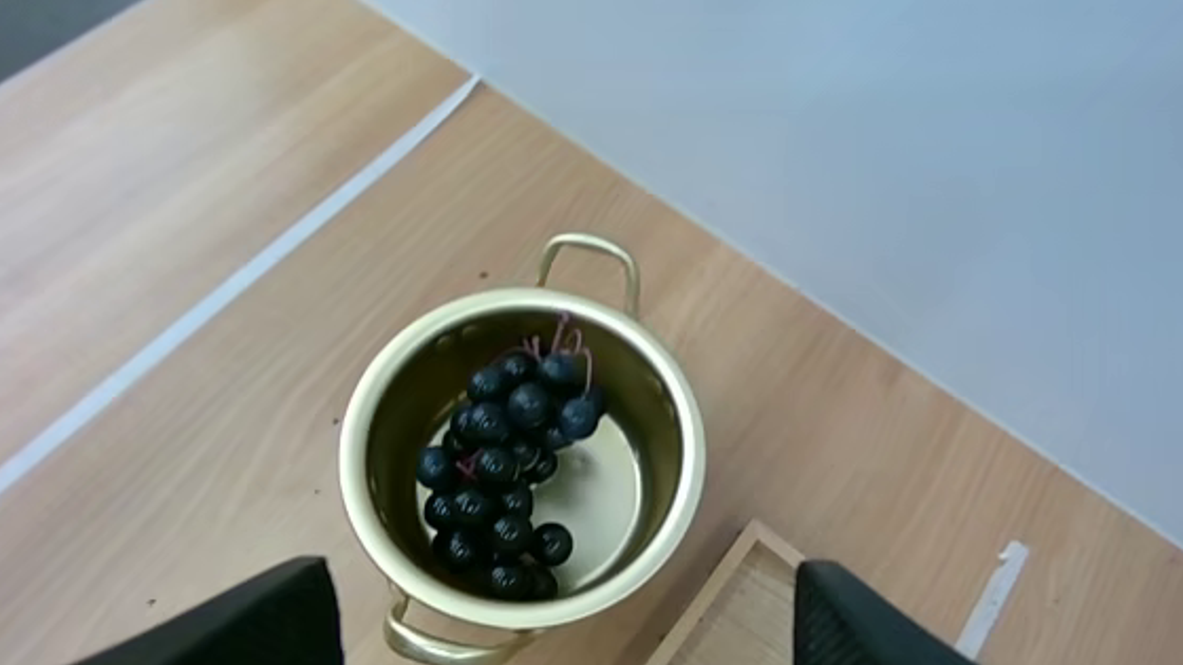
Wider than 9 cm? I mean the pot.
yes
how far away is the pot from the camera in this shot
Seen from the camera, the pot lies at a depth of 43 cm.
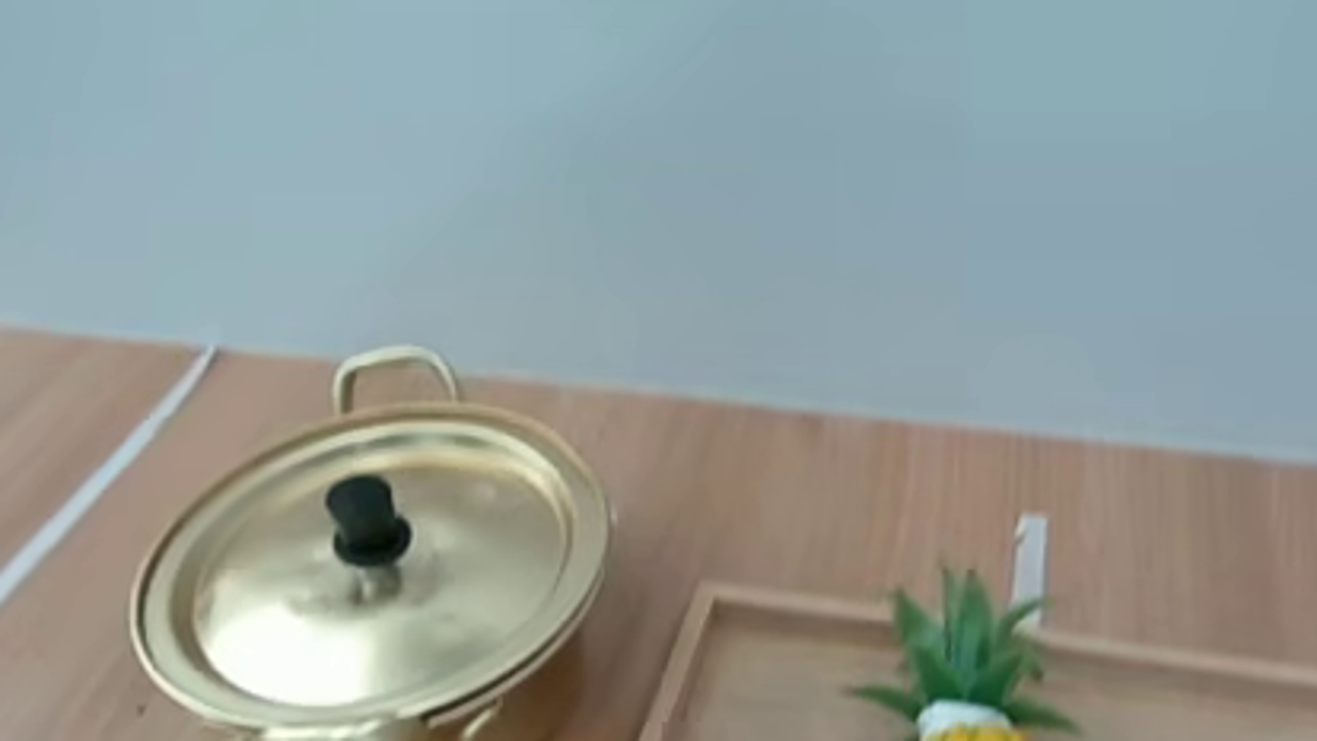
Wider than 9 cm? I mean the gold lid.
yes
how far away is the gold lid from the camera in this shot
Seen from the camera, the gold lid lies at a depth of 40 cm.
